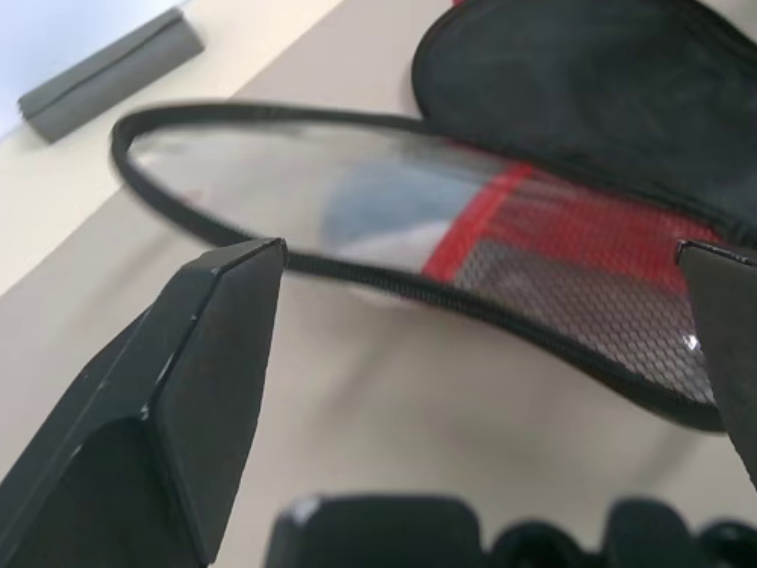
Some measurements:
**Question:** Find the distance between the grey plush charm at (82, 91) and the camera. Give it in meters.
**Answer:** Somewhere near 0.541m.

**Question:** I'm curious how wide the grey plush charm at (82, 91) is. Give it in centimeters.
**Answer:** Approximately 5.0cm.

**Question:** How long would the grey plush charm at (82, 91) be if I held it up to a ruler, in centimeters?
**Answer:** That's around 17.0cm.

